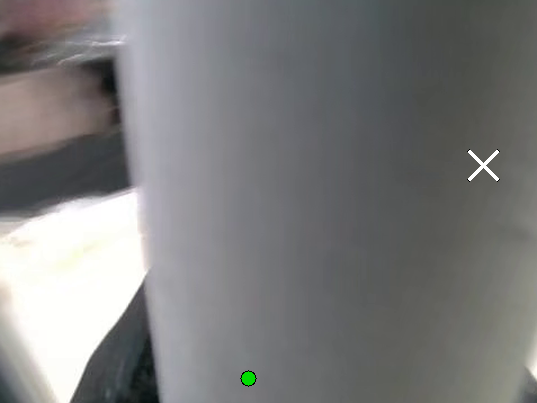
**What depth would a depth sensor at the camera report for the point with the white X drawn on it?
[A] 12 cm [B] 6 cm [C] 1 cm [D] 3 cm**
B

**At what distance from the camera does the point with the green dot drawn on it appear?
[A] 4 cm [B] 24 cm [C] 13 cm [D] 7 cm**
D

